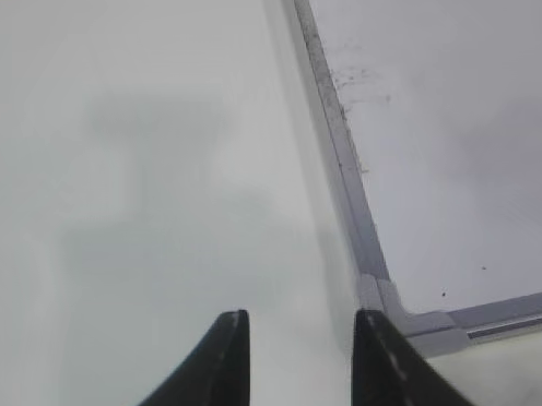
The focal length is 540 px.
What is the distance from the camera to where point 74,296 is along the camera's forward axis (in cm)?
31.7

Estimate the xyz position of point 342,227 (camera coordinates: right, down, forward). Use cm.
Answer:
(4.2, 1.4, 31.3)

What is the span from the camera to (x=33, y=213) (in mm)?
348

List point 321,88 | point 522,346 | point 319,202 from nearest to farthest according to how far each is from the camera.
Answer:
point 522,346 → point 319,202 → point 321,88

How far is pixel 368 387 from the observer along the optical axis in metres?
0.099

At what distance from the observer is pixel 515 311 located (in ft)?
0.907

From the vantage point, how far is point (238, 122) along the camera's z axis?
359 millimetres

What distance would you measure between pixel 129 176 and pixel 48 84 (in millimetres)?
107

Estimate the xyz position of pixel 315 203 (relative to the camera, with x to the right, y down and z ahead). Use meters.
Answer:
(0.027, 0.000, 0.323)

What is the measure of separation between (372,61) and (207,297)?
19.3cm

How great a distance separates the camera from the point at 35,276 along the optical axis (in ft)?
1.072

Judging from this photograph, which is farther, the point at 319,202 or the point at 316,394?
the point at 319,202

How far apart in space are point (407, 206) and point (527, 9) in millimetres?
175

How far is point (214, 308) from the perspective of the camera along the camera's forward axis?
0.302 meters

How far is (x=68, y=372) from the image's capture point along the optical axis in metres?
0.297

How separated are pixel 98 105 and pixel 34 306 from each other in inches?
5.67

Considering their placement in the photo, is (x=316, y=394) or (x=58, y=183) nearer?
(x=316, y=394)

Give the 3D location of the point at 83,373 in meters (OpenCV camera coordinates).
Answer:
(-0.101, 0.092, 0.295)

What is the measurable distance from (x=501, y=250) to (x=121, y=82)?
27.6 centimetres

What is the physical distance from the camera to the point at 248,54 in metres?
0.386

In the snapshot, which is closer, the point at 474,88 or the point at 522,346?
the point at 522,346

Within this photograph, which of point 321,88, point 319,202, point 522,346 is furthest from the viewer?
point 321,88
